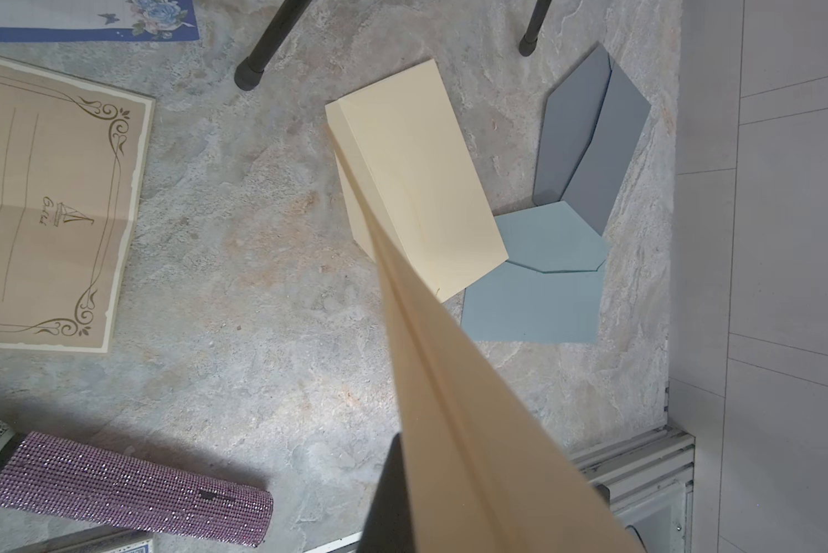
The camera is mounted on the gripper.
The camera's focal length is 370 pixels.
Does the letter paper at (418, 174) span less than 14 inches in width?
Yes

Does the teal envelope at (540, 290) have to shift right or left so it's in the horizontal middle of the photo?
left

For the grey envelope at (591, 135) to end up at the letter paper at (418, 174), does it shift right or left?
left

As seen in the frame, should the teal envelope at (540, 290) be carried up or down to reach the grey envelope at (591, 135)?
up

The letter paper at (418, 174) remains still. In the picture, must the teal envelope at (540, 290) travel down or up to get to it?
up

